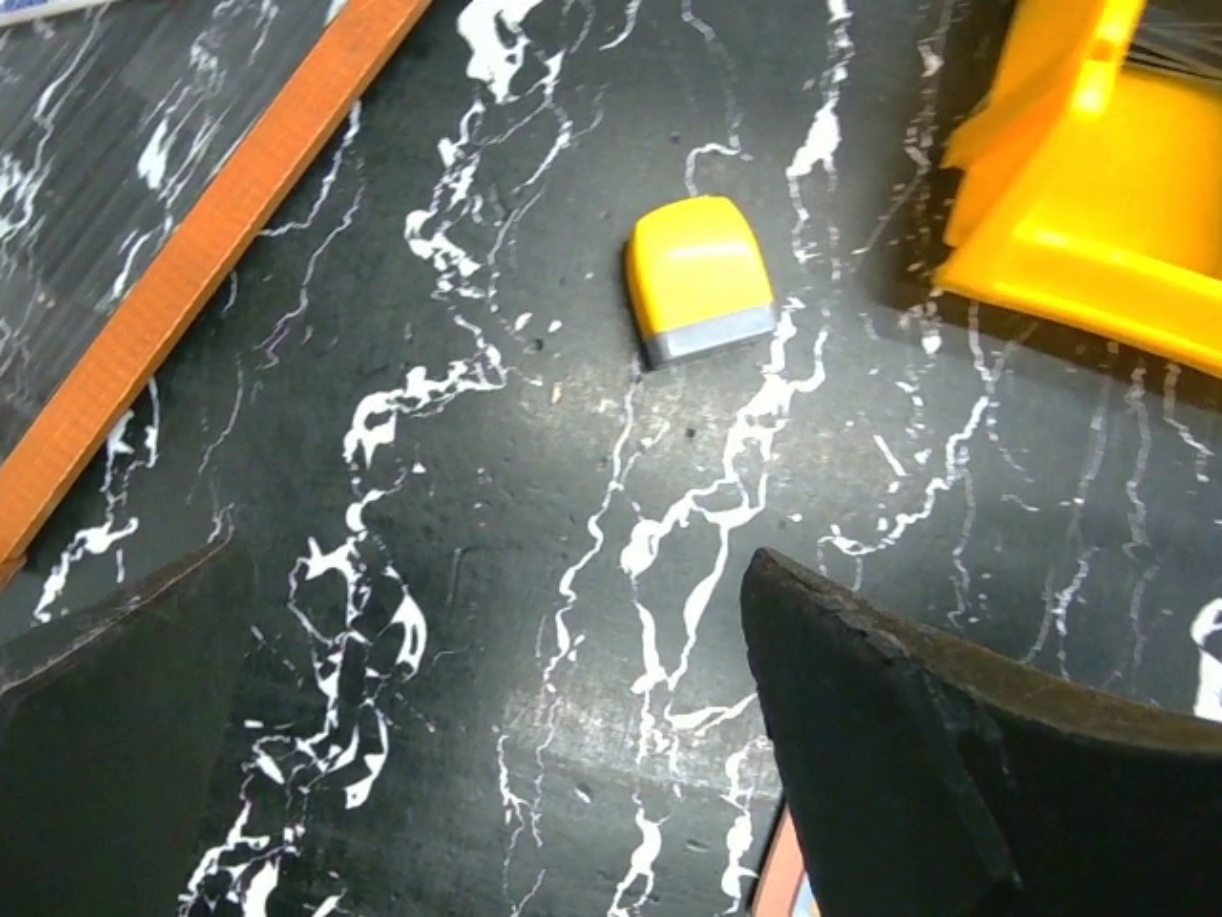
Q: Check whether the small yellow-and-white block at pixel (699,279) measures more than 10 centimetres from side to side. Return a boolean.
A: False
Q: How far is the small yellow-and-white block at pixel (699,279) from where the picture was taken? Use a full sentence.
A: The distance from the camera to the small yellow-and-white block at pixel (699,279) is 27.9 centimetres.
